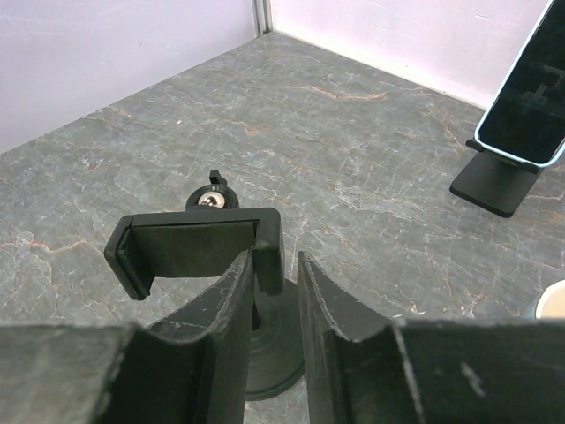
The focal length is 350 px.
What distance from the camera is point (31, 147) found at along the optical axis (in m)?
0.541

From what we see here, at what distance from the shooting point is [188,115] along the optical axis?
1.832 ft

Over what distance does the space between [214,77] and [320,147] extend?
0.288m

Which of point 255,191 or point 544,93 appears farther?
point 255,191

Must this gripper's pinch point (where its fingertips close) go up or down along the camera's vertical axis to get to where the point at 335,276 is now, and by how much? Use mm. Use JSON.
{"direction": "down", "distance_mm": 42}

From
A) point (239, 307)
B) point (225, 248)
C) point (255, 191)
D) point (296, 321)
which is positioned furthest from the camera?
point (255, 191)

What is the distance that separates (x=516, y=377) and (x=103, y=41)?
29.17 inches

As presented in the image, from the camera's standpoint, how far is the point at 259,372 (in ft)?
0.936

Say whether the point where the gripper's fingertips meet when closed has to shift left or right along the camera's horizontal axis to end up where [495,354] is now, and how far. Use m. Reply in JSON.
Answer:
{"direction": "right", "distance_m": 0.022}

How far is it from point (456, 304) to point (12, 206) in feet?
1.775

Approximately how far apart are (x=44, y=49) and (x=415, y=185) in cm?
61.4

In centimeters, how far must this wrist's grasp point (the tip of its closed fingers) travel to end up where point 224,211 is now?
3.1

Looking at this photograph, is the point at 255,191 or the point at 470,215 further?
the point at 255,191

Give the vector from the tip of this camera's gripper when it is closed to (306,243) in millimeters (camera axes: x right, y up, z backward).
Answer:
(29, -12, -221)

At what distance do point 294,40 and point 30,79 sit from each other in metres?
0.487

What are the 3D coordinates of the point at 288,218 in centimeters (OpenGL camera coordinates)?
(0.8, -0.7, -39.5)

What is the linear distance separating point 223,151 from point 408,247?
278 mm

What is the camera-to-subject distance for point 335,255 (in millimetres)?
356

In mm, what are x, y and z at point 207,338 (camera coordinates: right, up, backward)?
(-13, -23, -62)

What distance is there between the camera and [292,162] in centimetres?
45.8

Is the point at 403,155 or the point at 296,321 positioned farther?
the point at 403,155

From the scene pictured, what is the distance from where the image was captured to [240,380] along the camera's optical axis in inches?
4.00

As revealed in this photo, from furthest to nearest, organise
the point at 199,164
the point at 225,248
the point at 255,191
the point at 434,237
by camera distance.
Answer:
the point at 199,164 > the point at 255,191 > the point at 434,237 > the point at 225,248

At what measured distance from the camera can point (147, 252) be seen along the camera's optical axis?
0.509 feet

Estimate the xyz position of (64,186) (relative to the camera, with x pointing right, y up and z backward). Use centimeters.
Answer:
(-29.7, 3.5, -46.9)

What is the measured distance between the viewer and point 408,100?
20.86 inches

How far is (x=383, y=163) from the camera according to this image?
0.440 meters
